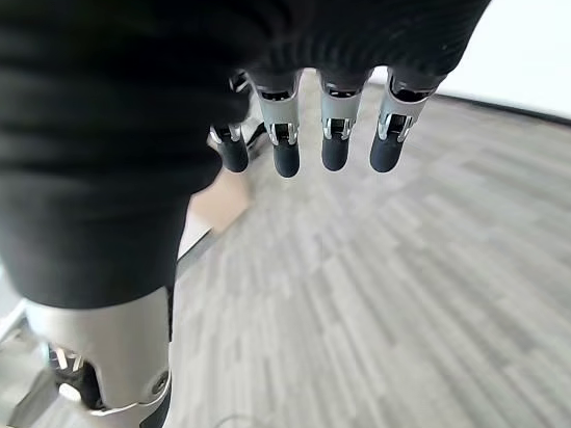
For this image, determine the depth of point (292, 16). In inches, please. 2.8 inches
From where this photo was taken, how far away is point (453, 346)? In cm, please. 68.8 centimeters
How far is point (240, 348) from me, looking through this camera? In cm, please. 113.0 centimeters
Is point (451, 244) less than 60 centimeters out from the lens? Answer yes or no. no
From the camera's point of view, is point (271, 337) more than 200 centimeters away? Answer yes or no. no
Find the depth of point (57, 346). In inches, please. 2.4 inches
